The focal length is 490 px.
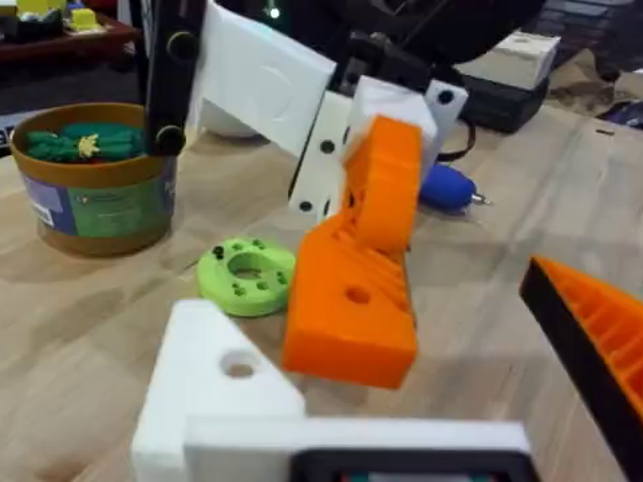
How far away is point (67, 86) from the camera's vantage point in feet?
10.345

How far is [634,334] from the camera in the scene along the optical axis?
0.535 feet

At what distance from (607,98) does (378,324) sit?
1276 mm

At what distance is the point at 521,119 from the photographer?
0.775 m

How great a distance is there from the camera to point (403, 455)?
0.330 feet

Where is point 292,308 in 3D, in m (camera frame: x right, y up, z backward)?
(-0.009, -0.021, -0.151)

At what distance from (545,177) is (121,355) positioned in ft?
1.868

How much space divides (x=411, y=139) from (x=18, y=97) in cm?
344.2

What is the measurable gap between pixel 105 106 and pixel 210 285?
8.92 inches

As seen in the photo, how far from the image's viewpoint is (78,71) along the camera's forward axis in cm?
338.7

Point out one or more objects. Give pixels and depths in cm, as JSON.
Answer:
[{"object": "white block", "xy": [227, 388], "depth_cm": 12.5}, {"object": "wedge", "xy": [354, 273], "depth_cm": 16.5}, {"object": "bucket", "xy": [95, 181], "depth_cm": 38.4}]

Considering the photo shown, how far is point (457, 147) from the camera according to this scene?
71.5 centimetres

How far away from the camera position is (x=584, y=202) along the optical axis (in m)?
0.614

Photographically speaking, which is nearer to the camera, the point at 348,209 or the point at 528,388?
the point at 348,209

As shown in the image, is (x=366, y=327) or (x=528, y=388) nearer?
(x=366, y=327)

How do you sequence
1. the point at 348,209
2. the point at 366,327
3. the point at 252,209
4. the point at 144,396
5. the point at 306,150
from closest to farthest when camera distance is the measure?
the point at 366,327, the point at 348,209, the point at 306,150, the point at 144,396, the point at 252,209

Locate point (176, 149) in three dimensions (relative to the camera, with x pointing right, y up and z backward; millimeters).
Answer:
(-101, 64, -336)

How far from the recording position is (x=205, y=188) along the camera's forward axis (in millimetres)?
557
